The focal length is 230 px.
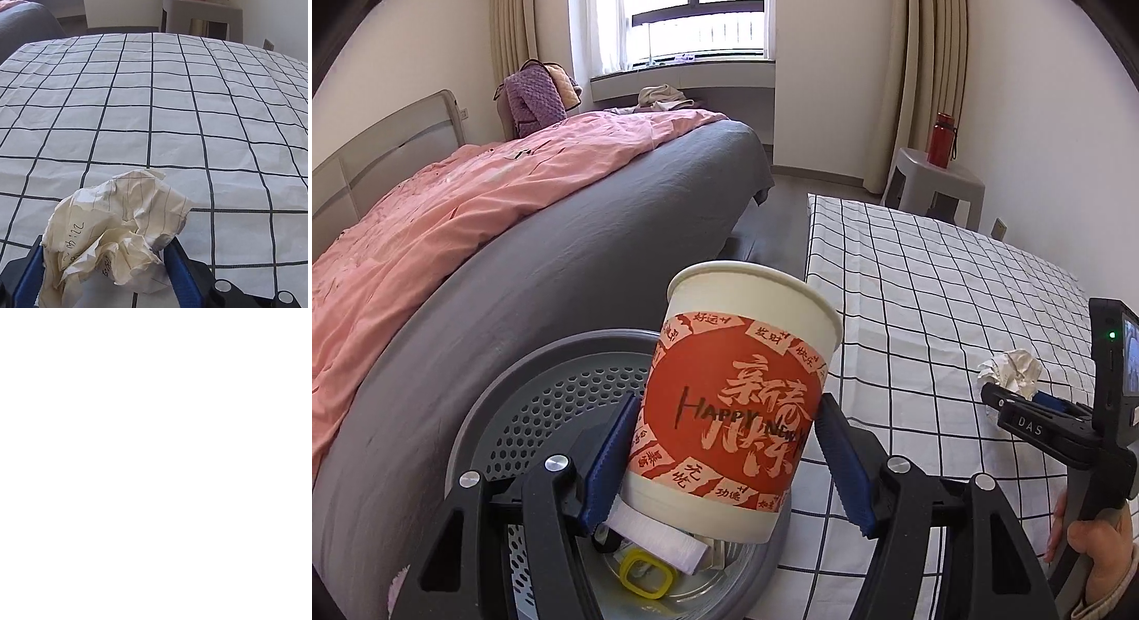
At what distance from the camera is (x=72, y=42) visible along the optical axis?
36.9 centimetres

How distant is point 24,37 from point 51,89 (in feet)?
2.103

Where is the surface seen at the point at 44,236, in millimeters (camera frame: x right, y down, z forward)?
(-52, 40, 96)

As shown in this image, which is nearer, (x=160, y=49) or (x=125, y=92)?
(x=125, y=92)

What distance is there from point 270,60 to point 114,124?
1.130 ft

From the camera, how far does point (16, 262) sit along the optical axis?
3.01 inches

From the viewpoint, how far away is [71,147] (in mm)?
188

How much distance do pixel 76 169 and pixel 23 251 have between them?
7.6 centimetres

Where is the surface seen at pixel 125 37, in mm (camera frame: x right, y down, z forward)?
(-42, -211, 375)

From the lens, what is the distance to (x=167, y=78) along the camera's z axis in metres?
0.276

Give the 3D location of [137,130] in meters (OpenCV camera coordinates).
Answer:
(-0.014, -0.021, 0.206)

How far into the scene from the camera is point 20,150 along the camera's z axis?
0.598 feet

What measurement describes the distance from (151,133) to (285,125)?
0.521 feet

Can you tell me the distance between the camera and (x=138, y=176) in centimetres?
11.7

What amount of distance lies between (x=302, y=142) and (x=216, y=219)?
0.497ft

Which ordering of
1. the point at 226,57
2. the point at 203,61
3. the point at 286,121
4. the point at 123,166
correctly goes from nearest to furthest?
the point at 123,166
the point at 286,121
the point at 203,61
the point at 226,57

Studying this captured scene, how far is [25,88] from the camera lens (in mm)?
251

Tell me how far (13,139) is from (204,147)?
7.01 inches

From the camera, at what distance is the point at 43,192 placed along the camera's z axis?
0.506 ft

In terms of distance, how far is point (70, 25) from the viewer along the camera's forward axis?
1.839 metres

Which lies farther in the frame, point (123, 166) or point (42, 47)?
point (42, 47)

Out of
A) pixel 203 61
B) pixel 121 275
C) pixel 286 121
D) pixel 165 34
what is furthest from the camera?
pixel 165 34
